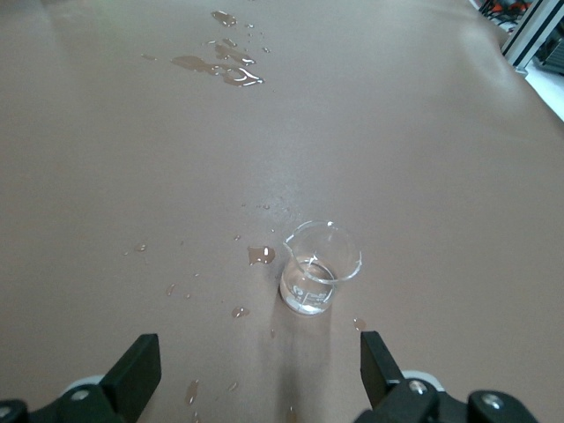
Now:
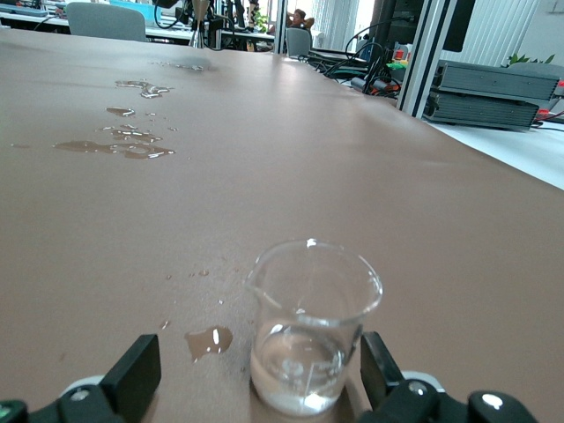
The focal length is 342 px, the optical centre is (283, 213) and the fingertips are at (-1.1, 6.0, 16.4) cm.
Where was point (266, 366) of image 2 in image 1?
[286, 283]
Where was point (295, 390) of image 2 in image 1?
[297, 300]
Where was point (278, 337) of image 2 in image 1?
[297, 270]
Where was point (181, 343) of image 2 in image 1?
[244, 251]
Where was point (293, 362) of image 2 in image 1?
[298, 288]
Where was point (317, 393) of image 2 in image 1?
[311, 305]
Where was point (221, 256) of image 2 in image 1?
[280, 195]
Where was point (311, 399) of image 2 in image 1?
[306, 307]
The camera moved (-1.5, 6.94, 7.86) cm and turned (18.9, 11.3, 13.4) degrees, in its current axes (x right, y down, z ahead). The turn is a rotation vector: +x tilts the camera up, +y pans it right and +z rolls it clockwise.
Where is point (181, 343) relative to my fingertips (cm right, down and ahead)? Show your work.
Same point in image 1: (244, 251)
Lens distortion: small
With the camera's turn undone = (244, 251) rotated by (-18.9, -11.3, -13.4) degrees = (191, 396)
Parallax in y = 396 − 343 = 53 px
Pixels from centre = 396 − 213 = 183 px
Depth = (focal length × move down − pixels from centre × move ahead) ÷ parallax = (342 × 6.94 − 183 × 7.86) ÷ 53 = (2373.48 − 1438.38) ÷ 53 = 935.1 ÷ 53 = 17.6 cm
Right of the camera = (x − centre x) × depth ÷ focal length = (181 − 283) × 17.6 ÷ 342 = -5.2 cm
Down from the camera = (y − centre y) × depth ÷ focal length = (343 − 213) × 17.6 ÷ 342 = 6.7 cm
From the fingertips = (right, down, depth) − fingertips = (-5.2, 6.7, 17.6) − (-1.1, 6.0, 16.4) = (-4.1, 0.7, 1.2) cm
Would closing now pinch that exact spot? maybe
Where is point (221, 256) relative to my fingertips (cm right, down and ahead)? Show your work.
Same point in image 1: (280, 195)
Lens distortion: small
With the camera's turn undone = (280, 195) rotated by (-18.9, -11.3, -13.4) degrees = (220, 320)
Parallax in y = 320 − 256 = 64 px
Pixels from centre = 320 − 213 = 107 px
Depth = (focal length × move down − pixels from centre × move ahead) ÷ parallax = (342 × 6.94 − 107 × 7.86) ÷ 64 = (2373.48 − 841.02) ÷ 64 = 1532.46 ÷ 64 = 23.9 cm
Right of the camera = (x − centre x) × depth ÷ focal length = (221 − 283) × 23.9 ÷ 342 = -4.3 cm
Down from the camera = (y − centre y) × depth ÷ focal length = (256 − 213) × 23.9 ÷ 342 = 3.0 cm
From the fingertips = (right, down, depth) − fingertips = (-4.3, 3.0, 23.9) − (-1.1, 6.0, 16.4) = (-3.2, -3.0, 7.5) cm
Would closing now pinch that exact spot? no
